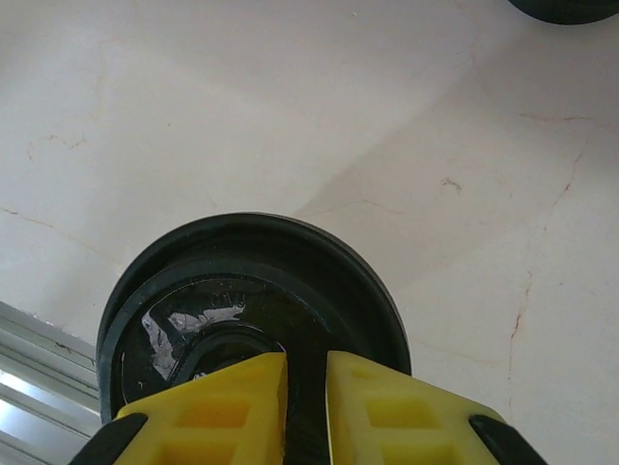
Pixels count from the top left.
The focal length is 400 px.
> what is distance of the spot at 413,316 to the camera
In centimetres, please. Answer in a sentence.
From the lens, the spot at 413,316 is about 21.8 centimetres away.
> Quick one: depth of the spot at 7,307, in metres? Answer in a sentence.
Seen from the camera, the spot at 7,307 lies at a depth of 0.236 metres.
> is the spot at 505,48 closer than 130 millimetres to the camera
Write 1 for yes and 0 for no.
0
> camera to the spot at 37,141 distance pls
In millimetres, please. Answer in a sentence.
Relative to the camera, the spot at 37,141 sits at a depth of 223 millimetres.
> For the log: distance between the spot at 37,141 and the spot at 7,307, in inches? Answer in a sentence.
The vector from the spot at 37,141 to the spot at 7,307 has a length of 4.0 inches.
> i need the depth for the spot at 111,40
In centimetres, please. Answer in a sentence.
From the lens, the spot at 111,40 is about 21.3 centimetres away.
